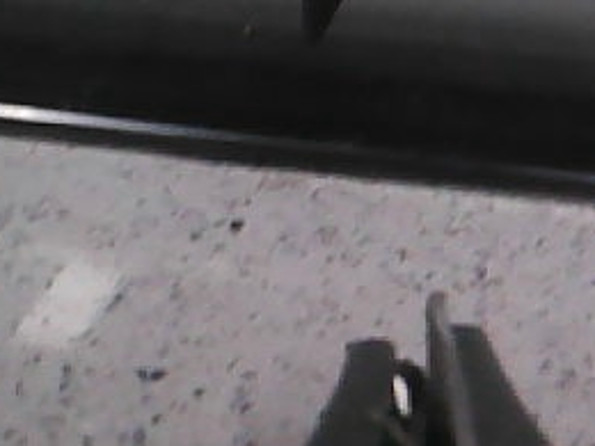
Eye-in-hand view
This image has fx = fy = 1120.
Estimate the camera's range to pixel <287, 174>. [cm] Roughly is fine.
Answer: 23 cm, roughly.
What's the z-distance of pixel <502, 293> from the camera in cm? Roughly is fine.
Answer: I'd say 20 cm.
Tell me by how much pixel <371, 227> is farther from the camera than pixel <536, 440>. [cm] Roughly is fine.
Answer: About 13 cm further away.
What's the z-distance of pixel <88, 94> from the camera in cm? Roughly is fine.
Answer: Estimated at 25 cm.
